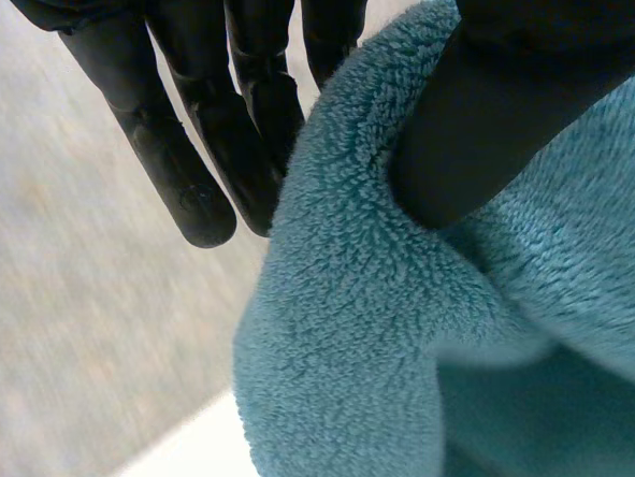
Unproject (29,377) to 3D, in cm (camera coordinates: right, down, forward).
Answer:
(-40.0, 19.4, 58.3)

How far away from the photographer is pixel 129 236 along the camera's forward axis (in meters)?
0.63

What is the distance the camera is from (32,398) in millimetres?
584

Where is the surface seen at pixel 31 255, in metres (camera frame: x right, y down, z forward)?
(-0.401, 0.023, 0.590)

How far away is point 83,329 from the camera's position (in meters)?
0.61

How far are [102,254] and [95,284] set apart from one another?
45mm

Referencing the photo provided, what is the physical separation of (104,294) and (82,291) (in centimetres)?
3.0

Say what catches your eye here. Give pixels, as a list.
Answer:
- towel (384, 334)

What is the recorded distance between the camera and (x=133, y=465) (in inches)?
24.10

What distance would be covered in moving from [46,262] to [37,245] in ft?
0.09

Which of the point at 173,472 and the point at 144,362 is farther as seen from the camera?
the point at 144,362

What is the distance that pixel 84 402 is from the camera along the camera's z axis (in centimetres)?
60.4

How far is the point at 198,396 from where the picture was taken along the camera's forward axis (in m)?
0.66

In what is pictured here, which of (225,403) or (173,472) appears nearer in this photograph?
(173,472)

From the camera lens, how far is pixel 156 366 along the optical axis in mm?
638

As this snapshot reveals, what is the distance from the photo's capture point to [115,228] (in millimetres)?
627

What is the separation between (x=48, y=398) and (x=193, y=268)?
0.27 meters
